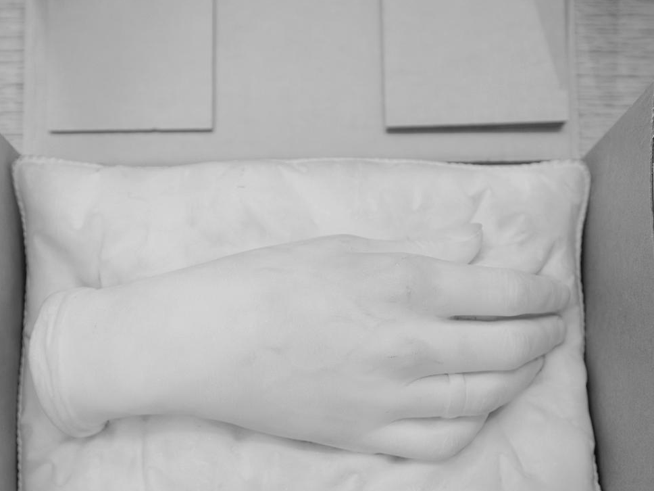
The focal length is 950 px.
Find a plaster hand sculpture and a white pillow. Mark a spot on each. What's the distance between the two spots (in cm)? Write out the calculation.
Plaster hand sculpture: pixel (305, 358), depth ≈ 41.0 cm
White pillow: pixel (281, 473), depth ≈ 44.0 cm
Offset across the image ≈ 5.6 cm
Depth offset = 44.0 - 41.0 = 3.0 cm
Total distance = sqrt(offset across the image^2 + depth offset^2) = sqrt(5.6^2 + 3.0^2) = 6.4 cm
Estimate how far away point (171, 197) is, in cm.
46.5
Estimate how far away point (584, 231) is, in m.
0.492
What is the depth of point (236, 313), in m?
0.411
